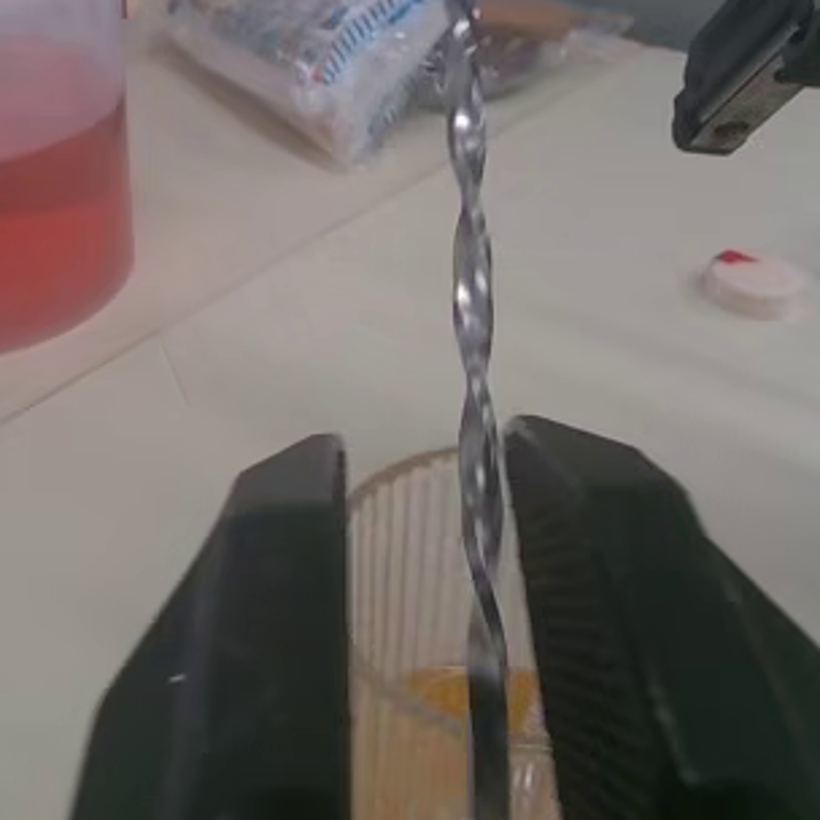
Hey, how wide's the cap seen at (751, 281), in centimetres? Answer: about 3.7 centimetres
